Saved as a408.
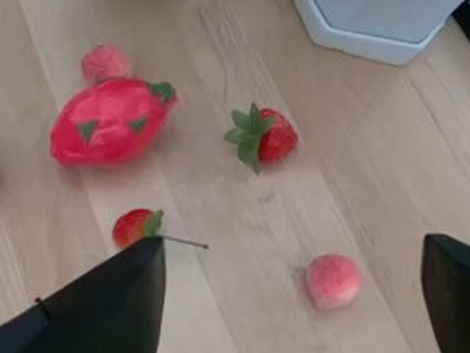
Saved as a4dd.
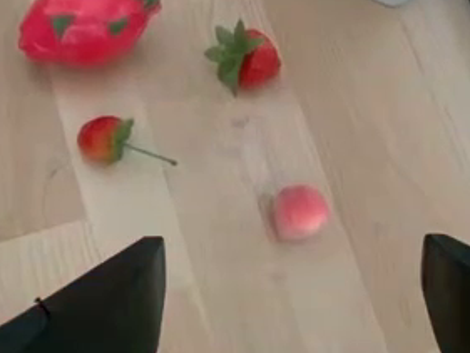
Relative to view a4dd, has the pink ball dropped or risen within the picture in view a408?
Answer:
Dropped.
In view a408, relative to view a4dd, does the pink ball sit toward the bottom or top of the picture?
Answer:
Bottom.
